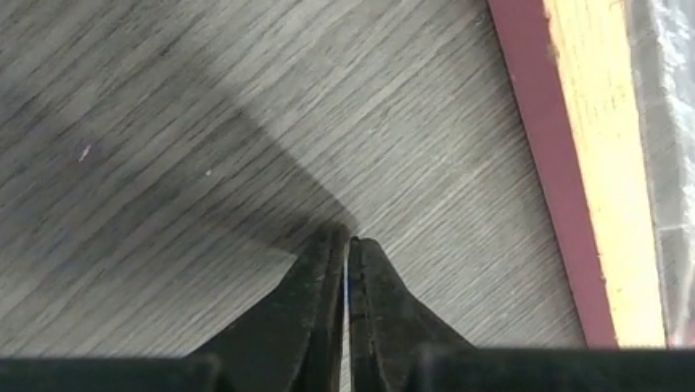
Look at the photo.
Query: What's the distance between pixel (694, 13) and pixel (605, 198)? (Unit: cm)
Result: 4.9 centimeters
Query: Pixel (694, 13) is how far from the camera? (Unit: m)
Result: 0.154 meters
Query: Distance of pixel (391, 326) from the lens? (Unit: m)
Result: 0.092 meters
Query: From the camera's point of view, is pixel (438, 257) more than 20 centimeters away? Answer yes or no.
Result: No
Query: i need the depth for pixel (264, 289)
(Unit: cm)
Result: 15.1 centimeters
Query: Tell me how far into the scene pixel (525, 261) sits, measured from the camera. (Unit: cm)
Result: 18.5 centimeters
